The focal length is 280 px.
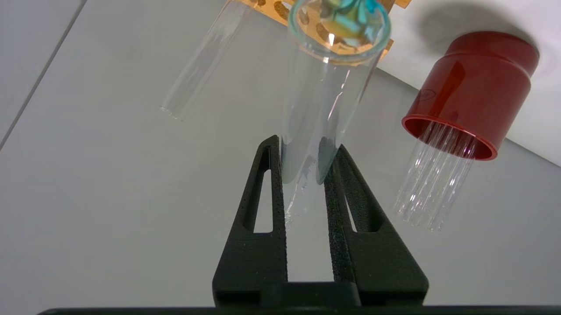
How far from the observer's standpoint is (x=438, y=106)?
0.232m

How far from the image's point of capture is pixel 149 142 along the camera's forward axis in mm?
408

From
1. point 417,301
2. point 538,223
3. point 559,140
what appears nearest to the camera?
point 417,301

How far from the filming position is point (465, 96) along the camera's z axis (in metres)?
0.225

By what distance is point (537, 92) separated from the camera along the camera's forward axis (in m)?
0.276

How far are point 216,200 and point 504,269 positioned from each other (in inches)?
16.67

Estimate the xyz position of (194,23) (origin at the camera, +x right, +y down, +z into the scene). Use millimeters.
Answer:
(-120, -191, 407)

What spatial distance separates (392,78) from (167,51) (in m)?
0.326

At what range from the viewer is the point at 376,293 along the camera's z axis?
6.5cm

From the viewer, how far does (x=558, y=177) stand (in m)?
0.398

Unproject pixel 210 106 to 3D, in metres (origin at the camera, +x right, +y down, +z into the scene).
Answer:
(-0.096, -0.070, 0.407)

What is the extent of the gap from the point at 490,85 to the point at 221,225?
13.75 inches

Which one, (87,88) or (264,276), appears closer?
(264,276)

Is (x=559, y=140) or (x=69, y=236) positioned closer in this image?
(x=559, y=140)

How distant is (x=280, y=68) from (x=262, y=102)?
5.5cm

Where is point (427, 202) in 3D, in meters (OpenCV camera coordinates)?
(0.214, 0.068, 0.403)

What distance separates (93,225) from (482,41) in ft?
1.681

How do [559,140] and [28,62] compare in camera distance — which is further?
[28,62]

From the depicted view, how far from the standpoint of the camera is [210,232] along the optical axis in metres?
0.409

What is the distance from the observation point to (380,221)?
0.084 metres

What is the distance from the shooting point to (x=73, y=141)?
1.338 feet

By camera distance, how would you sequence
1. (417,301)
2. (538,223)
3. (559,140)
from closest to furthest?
(417,301), (559,140), (538,223)

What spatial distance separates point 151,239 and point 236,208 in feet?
0.432
